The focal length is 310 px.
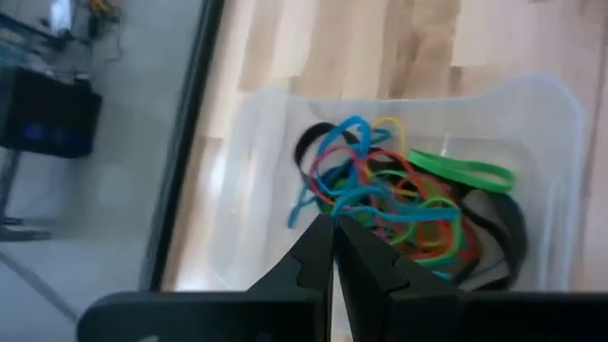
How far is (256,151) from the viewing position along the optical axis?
1.043 feet

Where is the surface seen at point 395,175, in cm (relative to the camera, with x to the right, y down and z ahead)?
(5.9, 0.1, 20.5)

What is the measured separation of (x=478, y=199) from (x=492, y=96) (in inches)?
3.09

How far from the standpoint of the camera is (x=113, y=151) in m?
2.098

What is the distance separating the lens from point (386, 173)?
20.6cm

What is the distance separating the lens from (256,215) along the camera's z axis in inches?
11.97

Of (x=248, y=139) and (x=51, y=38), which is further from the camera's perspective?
(x=51, y=38)

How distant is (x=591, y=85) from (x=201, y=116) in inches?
13.90

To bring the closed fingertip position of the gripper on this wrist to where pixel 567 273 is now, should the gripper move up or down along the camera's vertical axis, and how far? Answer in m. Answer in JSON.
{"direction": "down", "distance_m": 0.040}

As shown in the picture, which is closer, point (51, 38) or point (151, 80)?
point (151, 80)

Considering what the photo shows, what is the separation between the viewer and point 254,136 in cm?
32.2

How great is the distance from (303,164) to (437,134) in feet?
0.357

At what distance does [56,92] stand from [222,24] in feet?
7.665

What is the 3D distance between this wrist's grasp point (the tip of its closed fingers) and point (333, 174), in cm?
12.3

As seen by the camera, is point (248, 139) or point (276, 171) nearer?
point (276, 171)

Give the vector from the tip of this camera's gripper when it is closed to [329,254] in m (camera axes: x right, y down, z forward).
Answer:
(-0.005, 0.000, -0.035)

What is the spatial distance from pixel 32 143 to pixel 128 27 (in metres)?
1.048

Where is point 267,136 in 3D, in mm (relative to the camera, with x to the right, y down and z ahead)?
(-40, -38, 313)

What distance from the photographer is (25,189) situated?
266.3 cm

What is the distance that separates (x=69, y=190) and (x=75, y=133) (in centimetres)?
46.9

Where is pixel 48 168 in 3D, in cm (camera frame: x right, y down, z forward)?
(-215.3, -4.3, 254.0)

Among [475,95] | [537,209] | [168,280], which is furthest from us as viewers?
[168,280]

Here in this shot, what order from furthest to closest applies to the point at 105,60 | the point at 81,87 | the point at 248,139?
1. the point at 105,60
2. the point at 81,87
3. the point at 248,139

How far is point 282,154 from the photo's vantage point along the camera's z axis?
300 mm

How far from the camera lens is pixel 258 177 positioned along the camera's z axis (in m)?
0.311

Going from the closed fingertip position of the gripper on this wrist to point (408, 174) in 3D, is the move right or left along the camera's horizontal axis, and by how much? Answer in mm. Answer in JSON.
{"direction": "right", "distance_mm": 55}

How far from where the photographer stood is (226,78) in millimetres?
358
